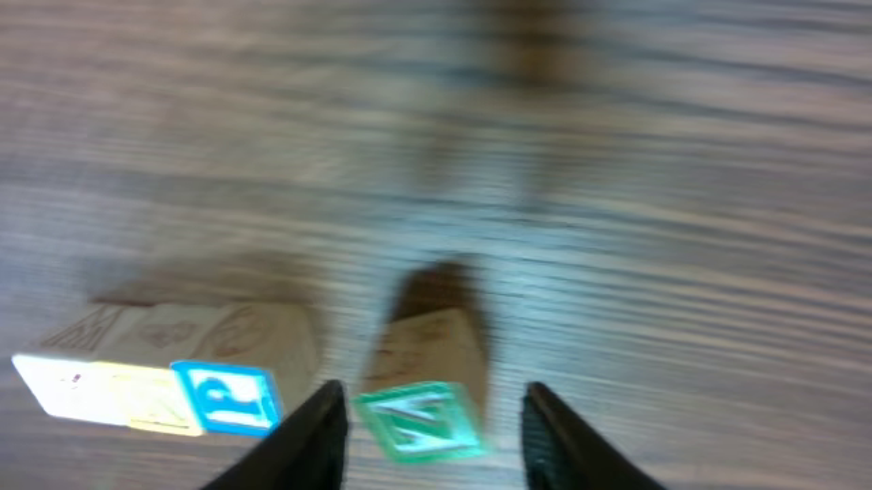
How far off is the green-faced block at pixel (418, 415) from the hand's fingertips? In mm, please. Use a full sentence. Right now, the green-faced block at pixel (418, 415) is 18 millimetres from the gripper tips.
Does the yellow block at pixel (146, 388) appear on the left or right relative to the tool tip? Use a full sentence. To line up with the yellow block at pixel (146, 388), the gripper must shift left.
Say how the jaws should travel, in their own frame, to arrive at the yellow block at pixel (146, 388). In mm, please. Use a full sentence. Using the gripper's own axes, the move from the fingertips to the yellow block at pixel (146, 388) is 85 millimetres left, 23 millimetres down and 28 millimetres forward.
